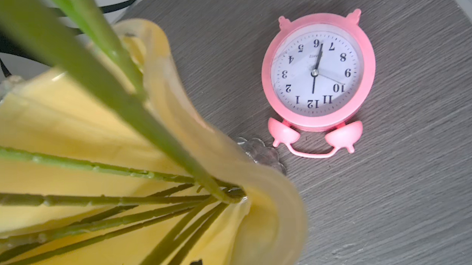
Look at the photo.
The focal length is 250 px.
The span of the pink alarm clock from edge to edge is 0.100 metres.
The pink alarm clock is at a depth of 0.258 metres.
